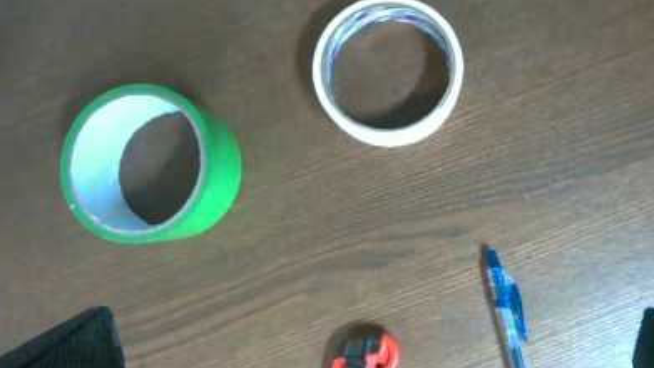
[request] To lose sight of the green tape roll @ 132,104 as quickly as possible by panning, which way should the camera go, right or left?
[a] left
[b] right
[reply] [b] right
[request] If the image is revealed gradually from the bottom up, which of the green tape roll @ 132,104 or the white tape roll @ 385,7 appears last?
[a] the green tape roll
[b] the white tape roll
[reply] [b] the white tape roll
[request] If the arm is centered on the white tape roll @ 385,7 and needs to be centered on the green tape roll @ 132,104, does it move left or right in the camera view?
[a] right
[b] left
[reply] [b] left
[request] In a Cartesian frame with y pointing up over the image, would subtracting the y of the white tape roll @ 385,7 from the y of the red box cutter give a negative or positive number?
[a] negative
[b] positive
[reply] [a] negative
